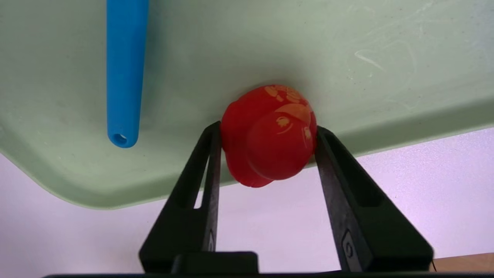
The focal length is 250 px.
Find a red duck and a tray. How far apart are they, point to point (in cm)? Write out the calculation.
Red duck: at (270, 135), depth ≈ 11.5 cm
Tray: at (347, 58), depth ≈ 11.0 cm
Offset across the image ≈ 4.8 cm
Depth offset = 11.5 - 11.0 = 0.5 cm
Distance = √(offset across the image² + depth offset²) = √(4.8² + 0.5²) = 4.8 cm
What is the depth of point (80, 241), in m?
0.21
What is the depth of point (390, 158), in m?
0.14
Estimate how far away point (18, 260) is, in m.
0.23
